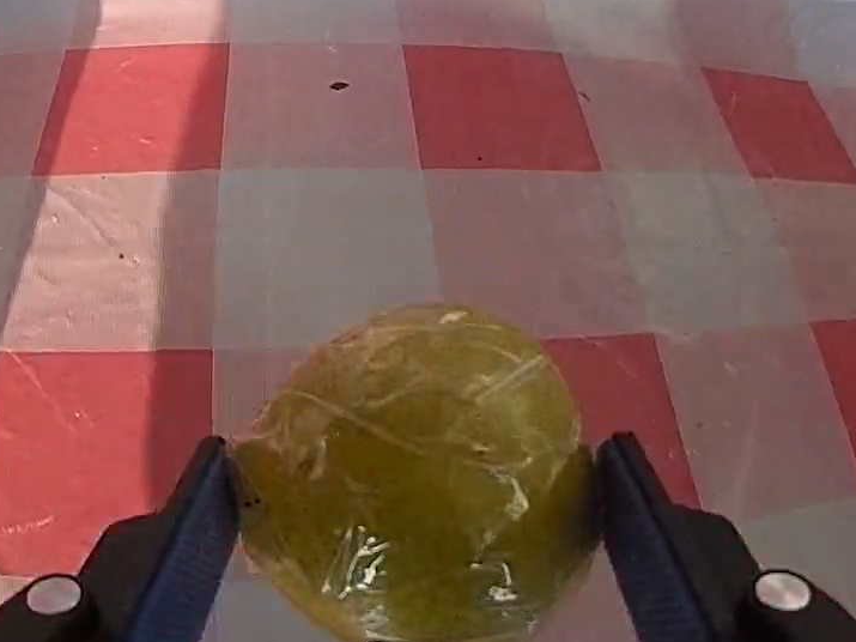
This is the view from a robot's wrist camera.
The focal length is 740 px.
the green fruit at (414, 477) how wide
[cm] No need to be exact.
5 centimeters
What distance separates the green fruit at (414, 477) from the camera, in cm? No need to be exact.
10 centimeters
